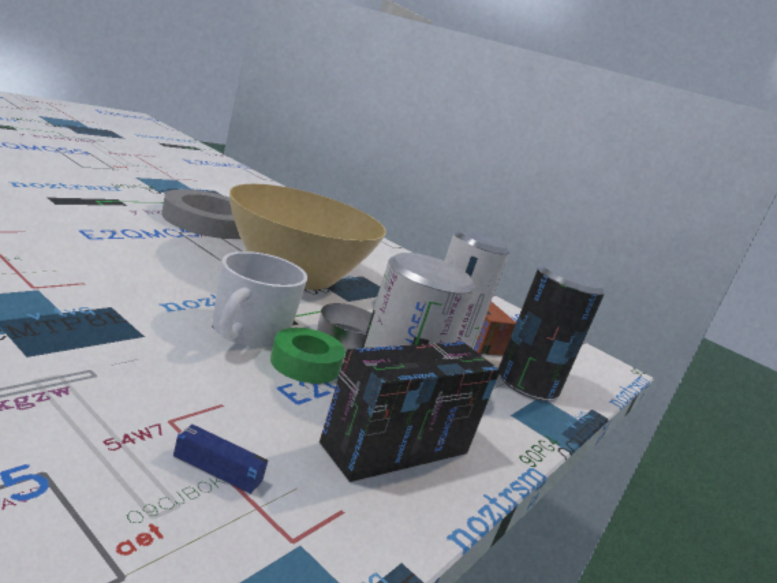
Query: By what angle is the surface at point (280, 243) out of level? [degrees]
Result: 65 deg
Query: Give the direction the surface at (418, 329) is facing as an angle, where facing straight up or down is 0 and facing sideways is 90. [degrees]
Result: 90 deg
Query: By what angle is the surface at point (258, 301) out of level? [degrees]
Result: 87 deg
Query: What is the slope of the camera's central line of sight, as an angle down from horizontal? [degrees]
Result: 20 deg
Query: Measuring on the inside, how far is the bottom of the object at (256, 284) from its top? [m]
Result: 0.054 m
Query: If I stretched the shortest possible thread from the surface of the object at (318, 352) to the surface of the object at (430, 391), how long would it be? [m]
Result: 0.068 m
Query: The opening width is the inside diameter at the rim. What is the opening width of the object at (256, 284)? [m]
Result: 0.067 m
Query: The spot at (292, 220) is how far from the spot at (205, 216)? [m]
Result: 0.103 m
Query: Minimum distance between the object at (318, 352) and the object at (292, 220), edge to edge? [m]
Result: 0.105 m
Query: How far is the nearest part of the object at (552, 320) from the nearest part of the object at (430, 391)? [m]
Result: 0.124 m
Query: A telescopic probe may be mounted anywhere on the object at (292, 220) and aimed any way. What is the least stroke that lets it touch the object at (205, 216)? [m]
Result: 0.034 m
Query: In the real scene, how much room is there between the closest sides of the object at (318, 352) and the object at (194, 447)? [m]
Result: 0.116 m
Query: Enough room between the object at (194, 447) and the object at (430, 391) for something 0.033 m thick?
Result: yes
